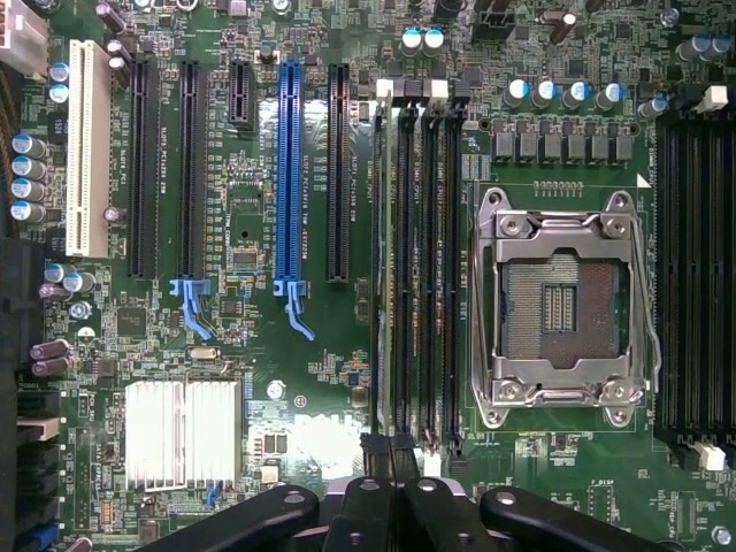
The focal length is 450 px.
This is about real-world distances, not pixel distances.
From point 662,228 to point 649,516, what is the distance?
127mm

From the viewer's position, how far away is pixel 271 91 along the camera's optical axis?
0.19 meters

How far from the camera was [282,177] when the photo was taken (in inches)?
7.39

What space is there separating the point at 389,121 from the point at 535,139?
6.5 centimetres

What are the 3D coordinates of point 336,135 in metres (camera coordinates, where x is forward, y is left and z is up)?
(0.192, 0.013, 0.062)

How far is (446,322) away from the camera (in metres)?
0.19

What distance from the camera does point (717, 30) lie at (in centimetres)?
20.1

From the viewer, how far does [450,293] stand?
19.3cm

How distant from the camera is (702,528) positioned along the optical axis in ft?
0.65

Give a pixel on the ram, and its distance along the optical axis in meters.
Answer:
(385, 286), 0.189 meters

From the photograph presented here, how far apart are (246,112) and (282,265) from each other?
0.214 ft

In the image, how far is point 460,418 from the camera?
0.19 meters

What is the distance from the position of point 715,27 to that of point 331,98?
0.17 m

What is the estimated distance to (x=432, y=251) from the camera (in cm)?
19.4

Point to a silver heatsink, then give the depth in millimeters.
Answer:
(185,431), 183 millimeters

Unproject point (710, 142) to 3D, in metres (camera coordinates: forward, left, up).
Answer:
(0.195, -0.150, 0.061)
